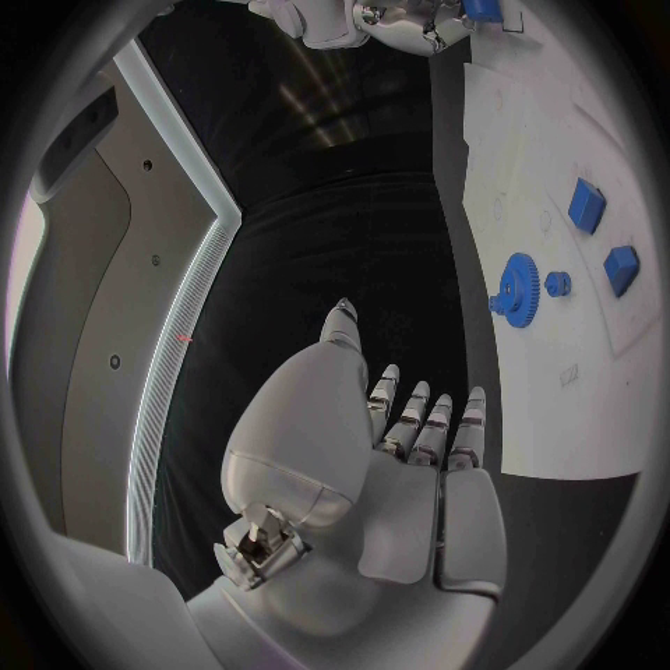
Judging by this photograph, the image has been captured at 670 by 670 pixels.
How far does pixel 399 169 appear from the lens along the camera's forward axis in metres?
1.065

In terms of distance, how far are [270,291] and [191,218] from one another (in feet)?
3.818

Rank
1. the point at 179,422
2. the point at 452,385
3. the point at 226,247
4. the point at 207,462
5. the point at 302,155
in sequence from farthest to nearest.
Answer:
the point at 226,247
the point at 302,155
the point at 179,422
the point at 207,462
the point at 452,385

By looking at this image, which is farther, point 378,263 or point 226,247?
point 226,247

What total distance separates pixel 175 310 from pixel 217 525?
4.153ft

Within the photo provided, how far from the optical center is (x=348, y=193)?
112.5 cm

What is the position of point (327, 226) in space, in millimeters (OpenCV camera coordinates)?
(-54, -515, 1052)

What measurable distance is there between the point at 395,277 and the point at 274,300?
62.2 centimetres

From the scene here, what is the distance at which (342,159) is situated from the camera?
3.796ft

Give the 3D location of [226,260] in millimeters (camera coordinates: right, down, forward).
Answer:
(-981, -538, 1480)

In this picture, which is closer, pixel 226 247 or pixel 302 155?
pixel 302 155

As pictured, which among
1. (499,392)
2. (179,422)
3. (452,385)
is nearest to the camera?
(499,392)

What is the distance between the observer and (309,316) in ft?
2.729

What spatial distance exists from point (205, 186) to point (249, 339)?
1.473 metres

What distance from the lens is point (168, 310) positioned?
114.0cm

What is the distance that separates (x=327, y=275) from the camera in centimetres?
88.3

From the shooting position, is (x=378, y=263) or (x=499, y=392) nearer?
(x=499, y=392)

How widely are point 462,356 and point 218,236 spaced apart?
2.062m

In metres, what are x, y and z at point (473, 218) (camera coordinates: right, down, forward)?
(0.217, -0.148, 0.230)

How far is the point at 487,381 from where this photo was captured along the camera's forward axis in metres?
0.202

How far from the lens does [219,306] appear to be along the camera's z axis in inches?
47.93

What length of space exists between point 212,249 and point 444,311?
74.27 inches

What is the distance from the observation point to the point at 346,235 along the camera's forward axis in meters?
0.950
